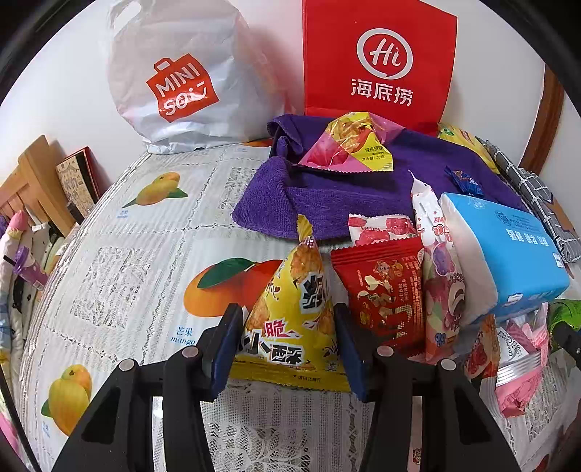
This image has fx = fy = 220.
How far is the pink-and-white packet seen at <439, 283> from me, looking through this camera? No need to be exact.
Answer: approximately 98 mm
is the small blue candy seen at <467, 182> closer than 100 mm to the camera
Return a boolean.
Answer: false
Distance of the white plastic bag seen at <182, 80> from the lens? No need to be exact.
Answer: approximately 205 mm
